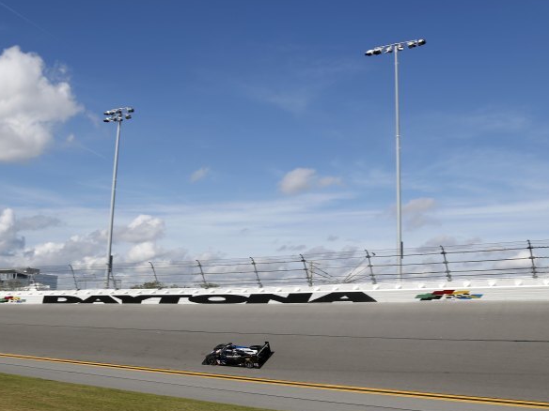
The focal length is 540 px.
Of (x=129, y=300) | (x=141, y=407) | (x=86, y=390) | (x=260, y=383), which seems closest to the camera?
(x=141, y=407)

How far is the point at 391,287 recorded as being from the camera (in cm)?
1804

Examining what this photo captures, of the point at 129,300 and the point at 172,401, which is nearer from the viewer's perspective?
the point at 172,401

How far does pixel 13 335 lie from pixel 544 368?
63.0 feet

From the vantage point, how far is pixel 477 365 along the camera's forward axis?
38.9 ft

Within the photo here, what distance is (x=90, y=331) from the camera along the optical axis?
20414mm

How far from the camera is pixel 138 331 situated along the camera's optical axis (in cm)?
1921

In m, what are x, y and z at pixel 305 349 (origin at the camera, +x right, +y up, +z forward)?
(0.85, -3.97, 14.73)

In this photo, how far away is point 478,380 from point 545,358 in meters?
1.64

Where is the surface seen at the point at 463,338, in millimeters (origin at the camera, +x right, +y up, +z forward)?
(4731, -3324, 13210)

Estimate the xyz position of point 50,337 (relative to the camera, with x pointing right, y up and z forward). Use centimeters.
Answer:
(-843, -498, 2062)

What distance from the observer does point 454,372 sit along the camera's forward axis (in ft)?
38.6

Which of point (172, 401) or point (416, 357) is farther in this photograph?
point (416, 357)

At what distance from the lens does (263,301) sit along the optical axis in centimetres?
1993

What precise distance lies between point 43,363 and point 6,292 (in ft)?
61.0

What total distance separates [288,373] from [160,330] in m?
6.80

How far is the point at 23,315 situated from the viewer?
2520 centimetres

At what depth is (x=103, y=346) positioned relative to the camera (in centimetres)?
1838

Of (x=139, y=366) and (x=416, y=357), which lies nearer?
(x=416, y=357)

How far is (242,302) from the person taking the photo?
67.3 feet

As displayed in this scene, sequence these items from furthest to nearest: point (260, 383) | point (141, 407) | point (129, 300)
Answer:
point (129, 300) → point (260, 383) → point (141, 407)

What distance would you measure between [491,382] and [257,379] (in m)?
5.46

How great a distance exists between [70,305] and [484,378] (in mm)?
20051
